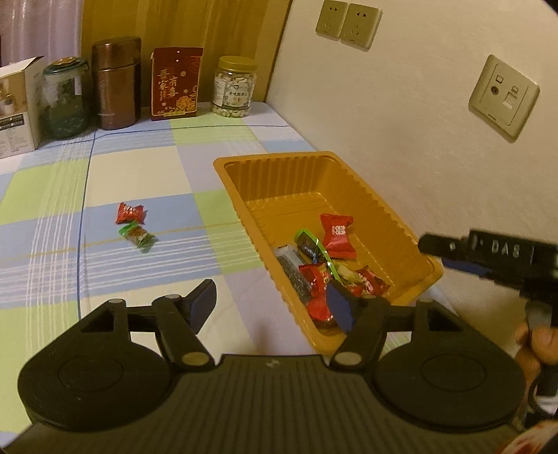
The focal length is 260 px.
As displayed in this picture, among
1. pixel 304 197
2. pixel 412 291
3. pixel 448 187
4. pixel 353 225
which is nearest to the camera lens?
pixel 412 291

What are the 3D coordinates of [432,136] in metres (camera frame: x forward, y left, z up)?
(0.315, -0.237, 0.125)

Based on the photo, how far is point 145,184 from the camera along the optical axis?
14.41 inches

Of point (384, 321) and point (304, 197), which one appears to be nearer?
point (384, 321)

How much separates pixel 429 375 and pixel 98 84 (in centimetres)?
60.0

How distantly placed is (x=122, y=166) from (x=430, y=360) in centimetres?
46.4

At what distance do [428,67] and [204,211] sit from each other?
1.302ft

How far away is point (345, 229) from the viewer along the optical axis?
13.30 inches

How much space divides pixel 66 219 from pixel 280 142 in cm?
43.6

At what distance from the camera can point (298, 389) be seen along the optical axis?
0.05 m

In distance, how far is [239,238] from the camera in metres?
0.33

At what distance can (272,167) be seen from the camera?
14.68 inches

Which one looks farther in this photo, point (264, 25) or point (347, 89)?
point (264, 25)

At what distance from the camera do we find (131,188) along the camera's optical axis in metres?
0.35

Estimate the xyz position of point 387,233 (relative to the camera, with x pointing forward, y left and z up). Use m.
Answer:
(0.338, -0.162, -0.017)

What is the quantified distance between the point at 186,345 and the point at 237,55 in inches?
26.73

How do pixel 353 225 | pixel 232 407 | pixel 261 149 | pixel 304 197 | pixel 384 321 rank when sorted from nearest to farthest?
pixel 232 407, pixel 384 321, pixel 353 225, pixel 304 197, pixel 261 149

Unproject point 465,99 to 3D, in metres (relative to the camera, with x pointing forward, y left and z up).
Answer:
(0.251, -0.263, 0.166)

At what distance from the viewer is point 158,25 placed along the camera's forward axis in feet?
1.37

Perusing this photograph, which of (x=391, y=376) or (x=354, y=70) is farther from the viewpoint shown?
(x=354, y=70)

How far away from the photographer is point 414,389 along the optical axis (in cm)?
4.4

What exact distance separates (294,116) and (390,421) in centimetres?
64.4

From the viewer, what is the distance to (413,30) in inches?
11.01
